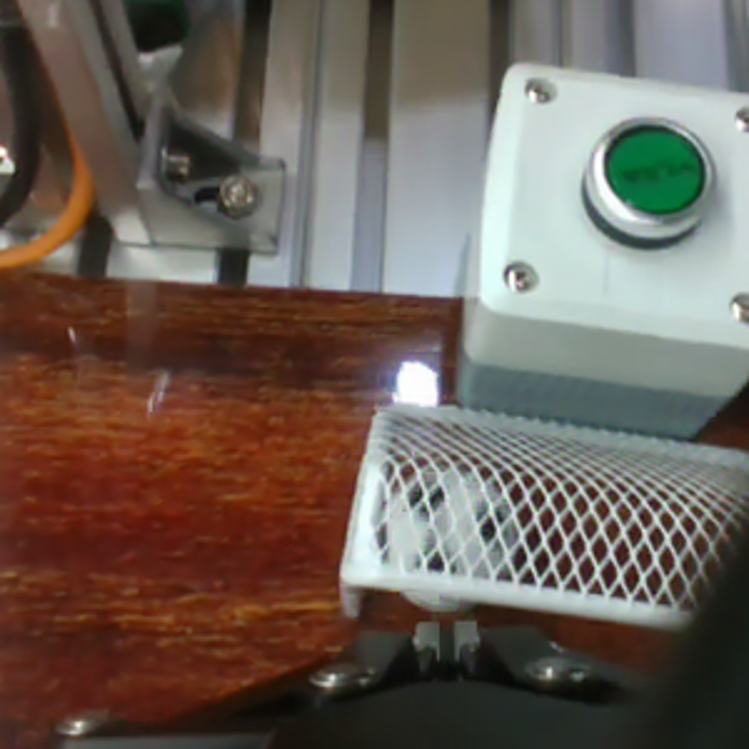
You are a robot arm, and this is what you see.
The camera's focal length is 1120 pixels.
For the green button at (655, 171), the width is 0.02 m.
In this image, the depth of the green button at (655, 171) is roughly 0.26 m.
